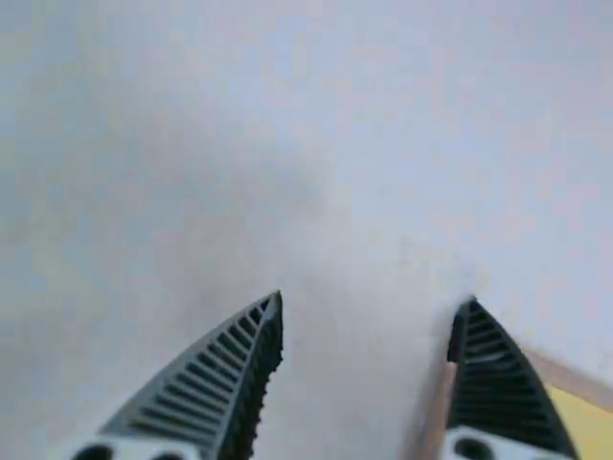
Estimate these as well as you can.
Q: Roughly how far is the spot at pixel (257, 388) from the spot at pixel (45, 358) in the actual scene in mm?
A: 96 millimetres
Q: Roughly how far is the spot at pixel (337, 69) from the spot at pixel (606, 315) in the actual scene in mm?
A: 177 millimetres
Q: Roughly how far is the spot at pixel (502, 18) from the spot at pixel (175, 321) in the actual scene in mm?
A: 221 millimetres
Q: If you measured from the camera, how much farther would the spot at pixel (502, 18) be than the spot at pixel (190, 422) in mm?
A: 147 millimetres
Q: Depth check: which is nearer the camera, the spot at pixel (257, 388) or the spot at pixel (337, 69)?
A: the spot at pixel (257, 388)
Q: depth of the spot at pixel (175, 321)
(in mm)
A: 165 millimetres
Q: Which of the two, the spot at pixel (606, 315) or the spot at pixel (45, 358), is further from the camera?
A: the spot at pixel (606, 315)
